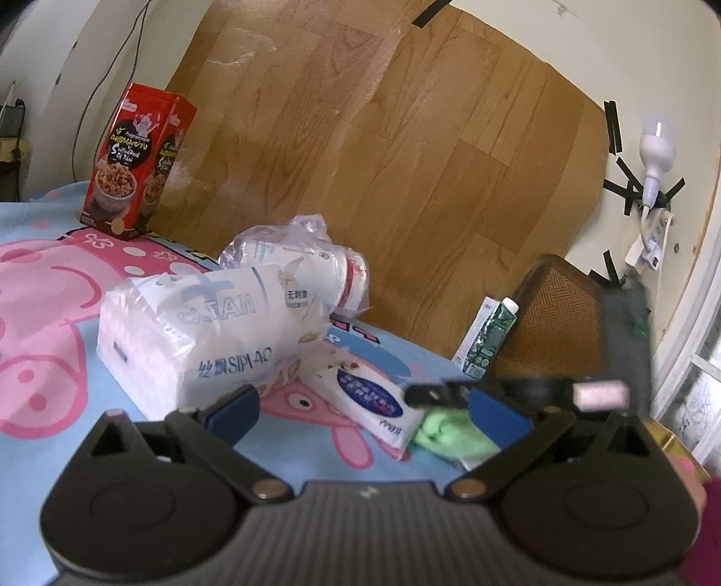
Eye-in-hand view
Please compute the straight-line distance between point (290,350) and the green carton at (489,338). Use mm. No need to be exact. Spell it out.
three hundred fifty-four millimetres

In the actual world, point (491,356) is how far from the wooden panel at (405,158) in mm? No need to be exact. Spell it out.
three hundred twenty-five millimetres

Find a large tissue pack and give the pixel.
(189,334)

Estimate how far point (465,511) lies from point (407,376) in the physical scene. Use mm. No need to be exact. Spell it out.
three hundred thirteen millimetres

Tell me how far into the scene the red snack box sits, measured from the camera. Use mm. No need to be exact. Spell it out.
two hundred ninety-seven millimetres

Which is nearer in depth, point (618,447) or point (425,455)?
point (618,447)

